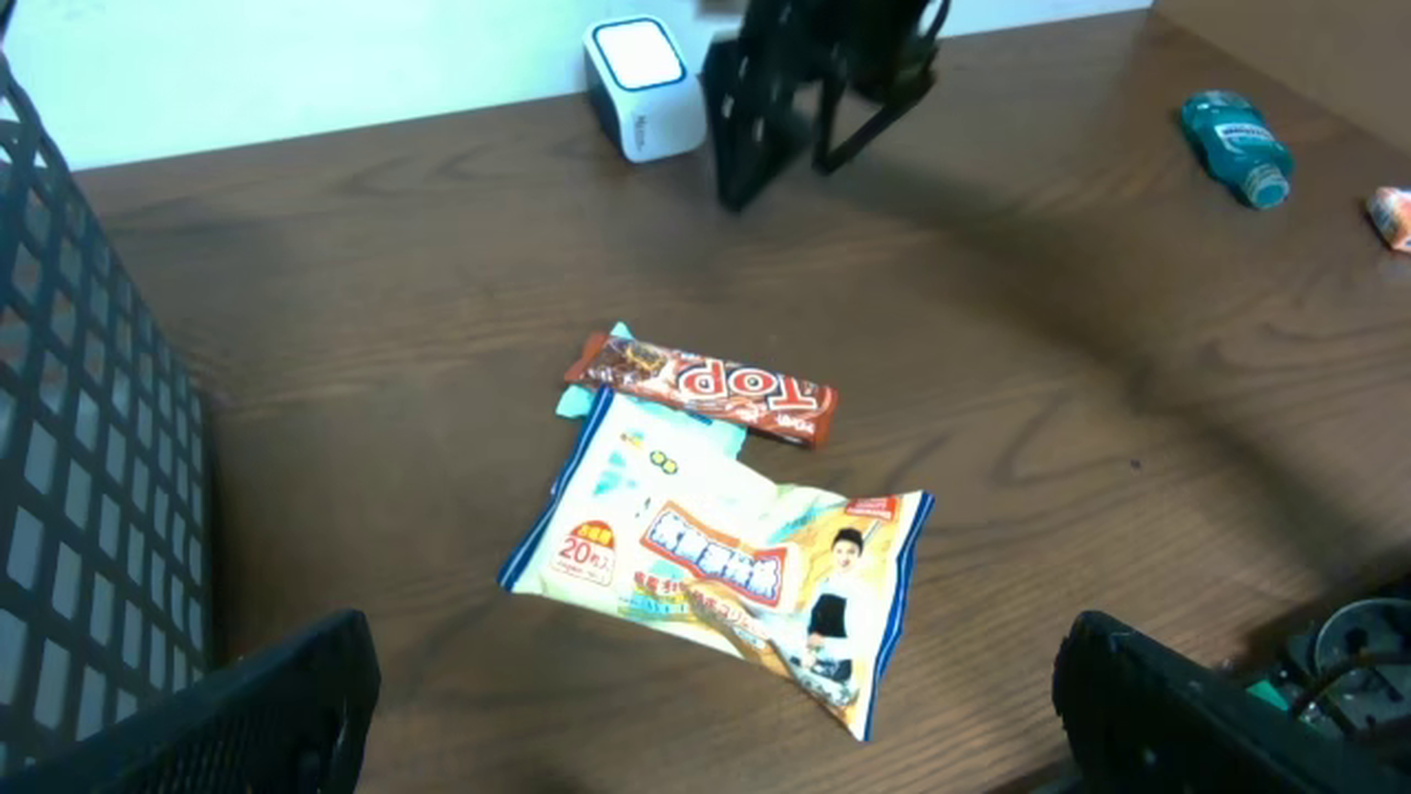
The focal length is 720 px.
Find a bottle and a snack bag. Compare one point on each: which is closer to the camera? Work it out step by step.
Bottle: at (1246, 157), depth: about 70.6 cm
Snack bag: at (757, 565), depth: about 39.9 cm
Comparison: 39.9 < 70.6
Closer: snack bag
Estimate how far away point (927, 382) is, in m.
0.540
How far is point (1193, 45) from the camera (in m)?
0.935
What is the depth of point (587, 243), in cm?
61.1
